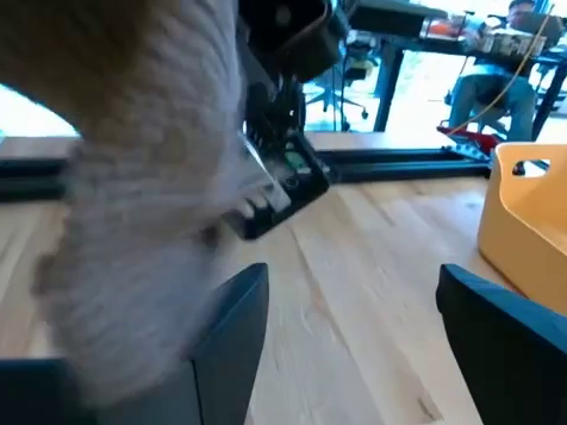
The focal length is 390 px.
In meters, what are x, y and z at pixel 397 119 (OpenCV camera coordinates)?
(0.915, -0.744, 3.013)

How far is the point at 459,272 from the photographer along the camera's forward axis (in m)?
0.10

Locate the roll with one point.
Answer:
(148,200)

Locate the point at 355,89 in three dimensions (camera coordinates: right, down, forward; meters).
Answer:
(0.571, -0.963, 2.986)

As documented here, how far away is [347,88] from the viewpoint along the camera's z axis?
2972 millimetres

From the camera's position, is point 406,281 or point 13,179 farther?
point 13,179

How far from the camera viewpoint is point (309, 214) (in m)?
0.47

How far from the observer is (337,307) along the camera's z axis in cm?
34.8

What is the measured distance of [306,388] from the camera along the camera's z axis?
0.914 ft

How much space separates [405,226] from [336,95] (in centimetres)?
268.7

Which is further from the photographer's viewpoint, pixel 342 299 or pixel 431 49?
pixel 431 49

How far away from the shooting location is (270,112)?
185mm

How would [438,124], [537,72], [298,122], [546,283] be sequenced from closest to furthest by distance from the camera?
[298,122] < [546,283] < [537,72] < [438,124]

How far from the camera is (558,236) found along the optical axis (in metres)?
0.46

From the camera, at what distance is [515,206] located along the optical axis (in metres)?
0.44

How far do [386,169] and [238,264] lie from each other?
29.1cm

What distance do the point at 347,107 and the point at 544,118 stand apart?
150.9cm

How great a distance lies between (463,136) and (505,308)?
2845mm
